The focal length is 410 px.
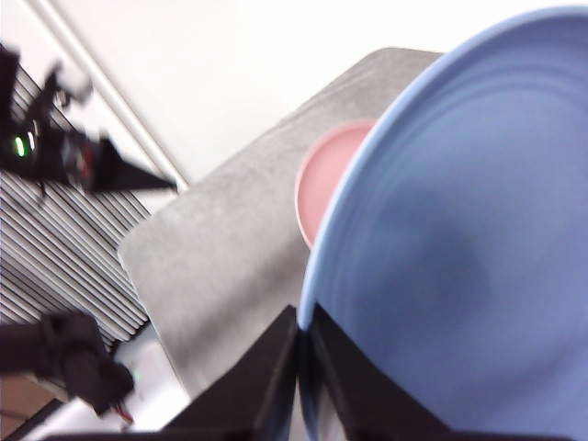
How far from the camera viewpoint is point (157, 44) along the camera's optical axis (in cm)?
135.3

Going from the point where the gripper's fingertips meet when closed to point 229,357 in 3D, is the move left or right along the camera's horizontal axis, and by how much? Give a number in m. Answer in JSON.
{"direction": "left", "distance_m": 0.097}

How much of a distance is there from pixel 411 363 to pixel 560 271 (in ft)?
0.217

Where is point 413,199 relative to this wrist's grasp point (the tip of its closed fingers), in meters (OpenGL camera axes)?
(0.035, 0.036, -0.010)

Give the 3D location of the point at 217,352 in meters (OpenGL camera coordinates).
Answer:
(-0.115, -0.183, -0.569)

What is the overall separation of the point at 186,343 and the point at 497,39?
585 millimetres

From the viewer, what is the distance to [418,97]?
4.39 inches

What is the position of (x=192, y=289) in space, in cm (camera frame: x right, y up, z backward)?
(-17.8, -11.6, -67.7)

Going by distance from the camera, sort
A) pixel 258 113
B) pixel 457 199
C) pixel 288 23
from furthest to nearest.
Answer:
pixel 258 113, pixel 288 23, pixel 457 199

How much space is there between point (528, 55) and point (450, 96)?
2.7 centimetres

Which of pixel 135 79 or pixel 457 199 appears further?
pixel 135 79

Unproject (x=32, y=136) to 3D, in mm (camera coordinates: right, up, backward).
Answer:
(-228, 70, -353)

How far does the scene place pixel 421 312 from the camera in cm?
14.4

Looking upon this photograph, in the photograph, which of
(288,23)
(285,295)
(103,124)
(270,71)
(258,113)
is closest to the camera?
(285,295)

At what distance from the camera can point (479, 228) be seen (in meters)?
0.144

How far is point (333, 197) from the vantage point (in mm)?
109

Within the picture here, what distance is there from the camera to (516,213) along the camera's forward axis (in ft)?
0.481

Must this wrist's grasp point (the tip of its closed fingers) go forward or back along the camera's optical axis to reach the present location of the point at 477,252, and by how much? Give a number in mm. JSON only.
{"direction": "forward", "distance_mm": 23}

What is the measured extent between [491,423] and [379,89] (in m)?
0.827

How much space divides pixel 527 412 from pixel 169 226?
77.2 centimetres

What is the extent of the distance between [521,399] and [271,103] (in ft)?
4.383

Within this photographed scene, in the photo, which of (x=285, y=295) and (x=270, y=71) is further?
(x=270, y=71)

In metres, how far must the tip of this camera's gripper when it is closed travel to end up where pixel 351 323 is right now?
0.018

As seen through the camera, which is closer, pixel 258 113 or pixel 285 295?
pixel 285 295

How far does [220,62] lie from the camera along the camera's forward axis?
134.1 cm

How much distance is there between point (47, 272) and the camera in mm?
1528

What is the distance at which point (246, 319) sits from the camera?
59.0 cm
